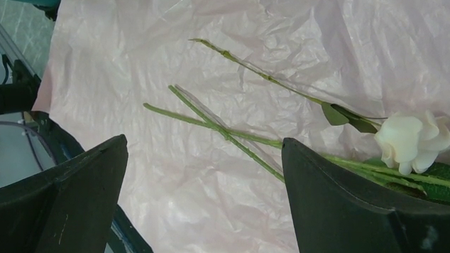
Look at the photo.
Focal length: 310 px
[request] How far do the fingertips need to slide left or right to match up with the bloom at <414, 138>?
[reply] 13.6 centimeters to the right, more or less.
